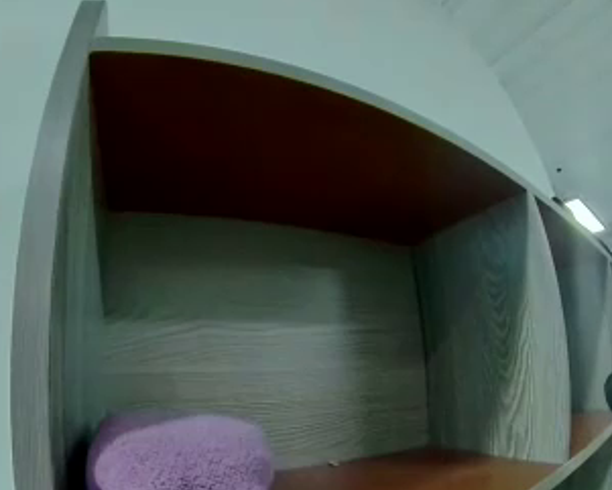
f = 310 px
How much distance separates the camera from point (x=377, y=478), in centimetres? 17.8
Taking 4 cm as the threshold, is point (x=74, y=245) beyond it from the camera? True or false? True
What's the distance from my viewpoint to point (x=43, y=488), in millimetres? 39
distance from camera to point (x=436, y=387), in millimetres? 290
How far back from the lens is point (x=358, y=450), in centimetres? 23.1
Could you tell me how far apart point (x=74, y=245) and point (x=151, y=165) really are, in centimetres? 10.0
